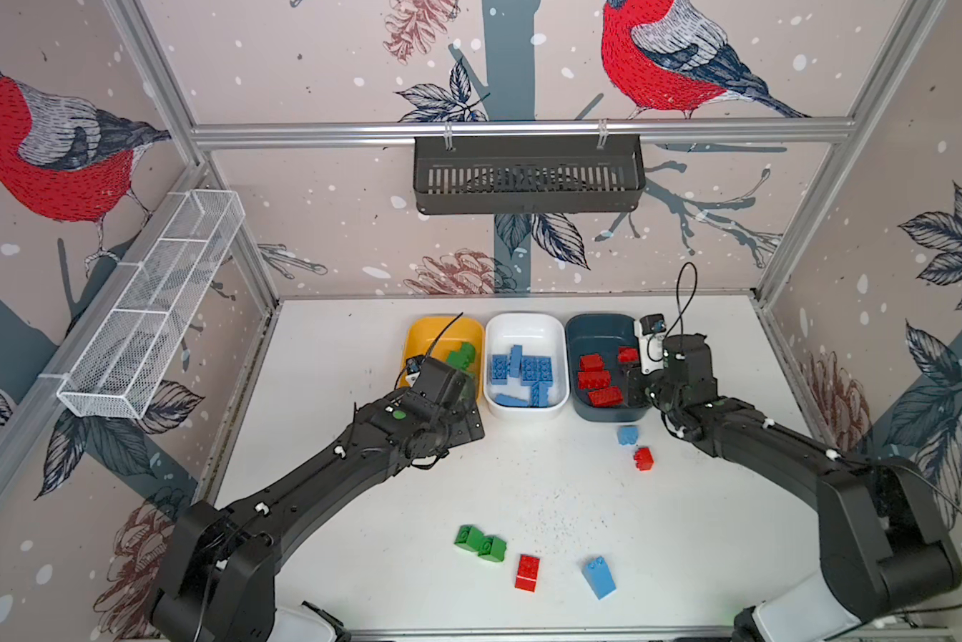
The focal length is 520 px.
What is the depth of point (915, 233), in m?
0.81
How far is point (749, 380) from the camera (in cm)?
107.2
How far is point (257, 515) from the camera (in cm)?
45.7
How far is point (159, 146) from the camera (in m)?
0.91
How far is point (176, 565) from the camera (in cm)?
43.5
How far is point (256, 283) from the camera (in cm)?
120.7
